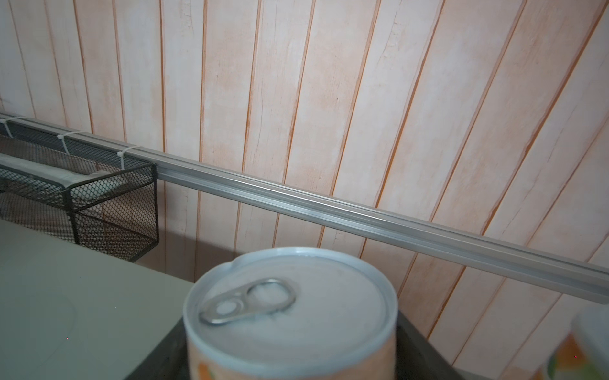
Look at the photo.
the point at [82, 156] camera range: 30.8 centimetres
the point at [156, 105] camera range: 32.3 centimetres
the point at [326, 79] camera range: 28.2 centimetres
the point at [427, 335] camera range: 37.5 centimetres
the point at [242, 72] camera range: 29.3 centimetres
the point at [313, 91] camera range: 28.9 centimetres
